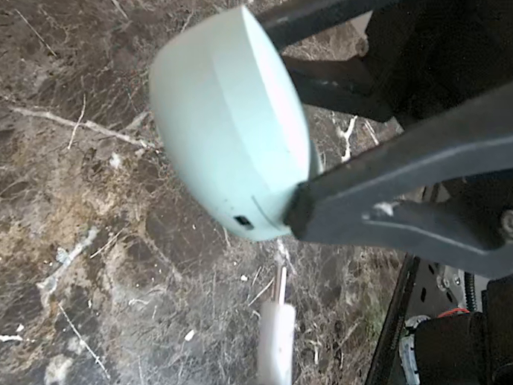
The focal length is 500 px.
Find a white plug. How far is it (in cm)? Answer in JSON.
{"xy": [275, 340], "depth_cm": 9.8}
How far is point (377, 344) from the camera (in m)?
0.418
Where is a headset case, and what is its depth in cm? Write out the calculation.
Location: (224, 128)
Opposite edges: (185, 29), (287, 233)
Span in pixels = √((287 − 185)² + (233 − 29)²) = 228 px
Physical span ≈ 4.8 cm
Depth = focal length × physical span / span in pixels = 500 × 4.8 / 228 = 10.5 cm
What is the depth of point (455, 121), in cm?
10.8
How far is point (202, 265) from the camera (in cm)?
31.6
